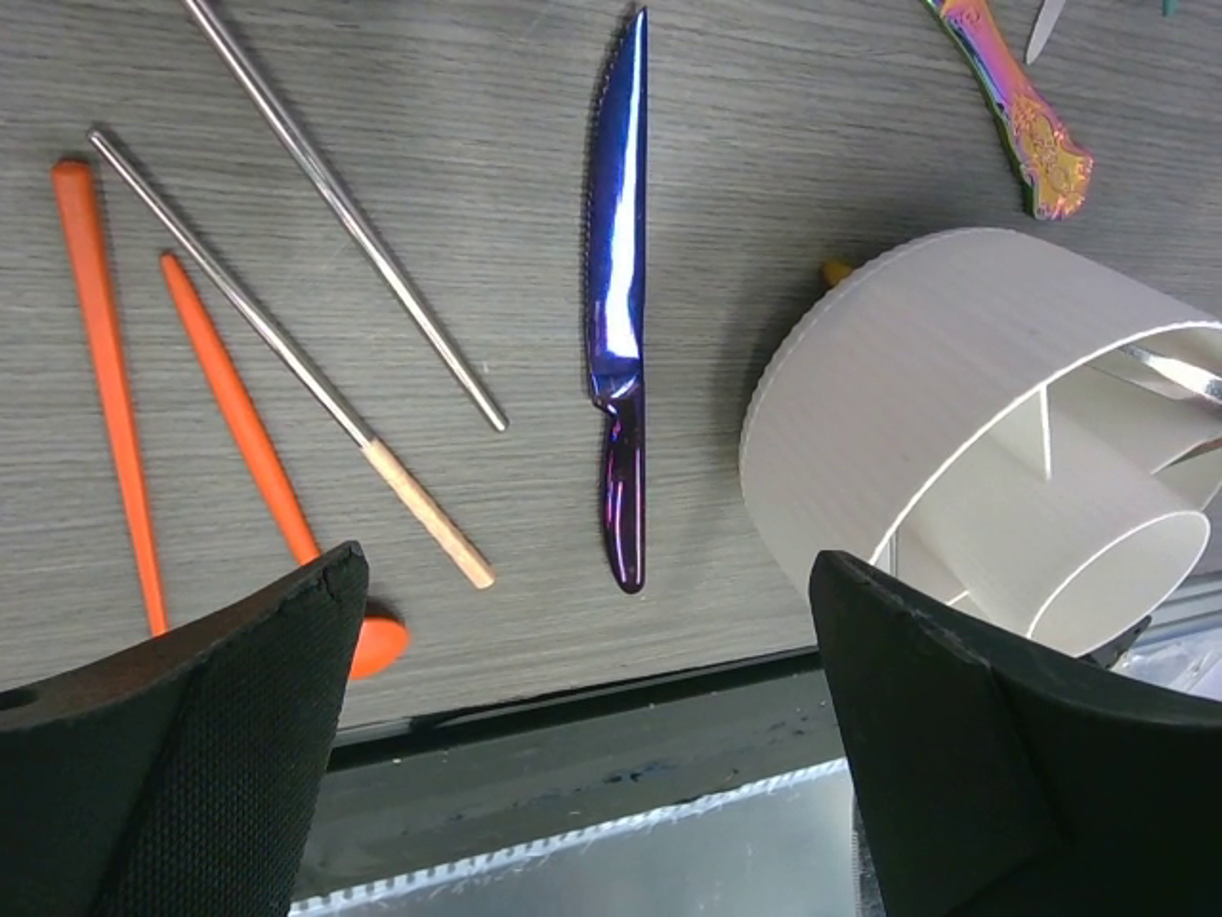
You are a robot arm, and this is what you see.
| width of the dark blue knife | 1.8 cm |
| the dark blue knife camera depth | 20.3 cm |
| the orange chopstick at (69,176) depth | 16.3 cm |
